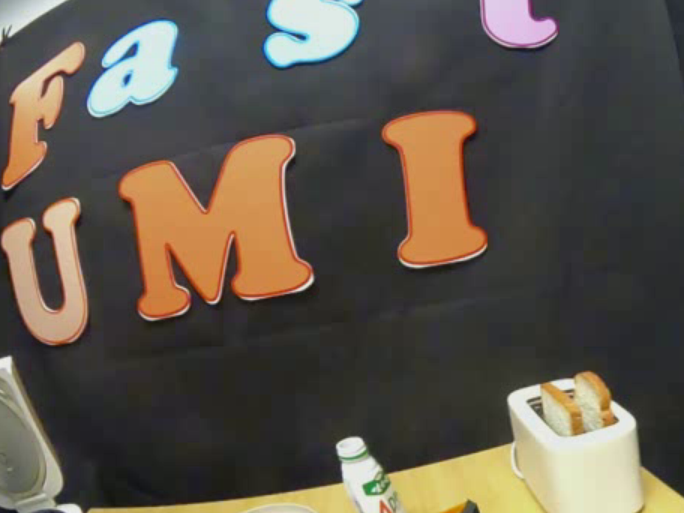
> Estimate how far from the lens the point at <354, 392> is. Measure in centimetres. Leave out the unit.
88.9
> Estimate how far from the lens the point at <654, 65> is. Measure in centimetres. Leave out the unit.
84.6
> Estimate how far from the lens the point at <305, 296> is. Measure in centimetres. Leave out the unit.
89.1
> Estimate how far from the lens the point at <527, 20> is. Measure in centimetres. Leave out the unit.
87.6
